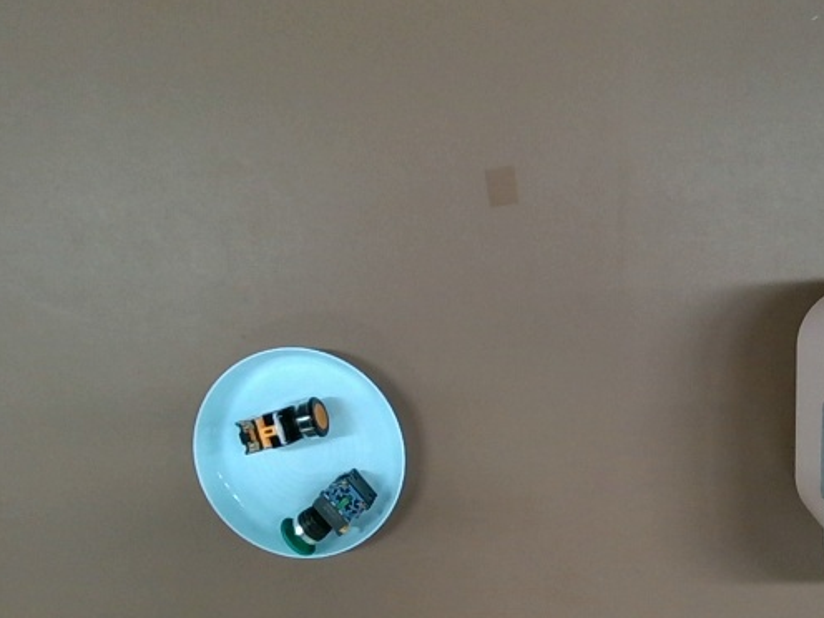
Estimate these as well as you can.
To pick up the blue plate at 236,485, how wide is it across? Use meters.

0.187 m

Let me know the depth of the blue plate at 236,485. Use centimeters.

57.3 cm

